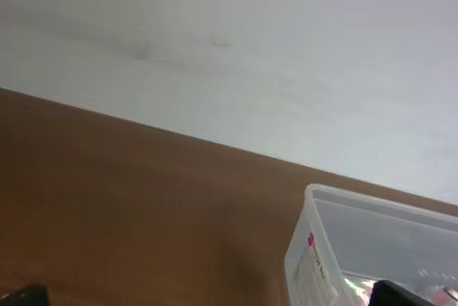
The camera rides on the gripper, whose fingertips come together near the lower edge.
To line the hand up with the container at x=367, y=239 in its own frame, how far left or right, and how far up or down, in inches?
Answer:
Move 7 inches right and 6 inches down.
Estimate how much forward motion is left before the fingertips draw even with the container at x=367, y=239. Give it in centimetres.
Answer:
Roughly 24 centimetres ahead of the tips.
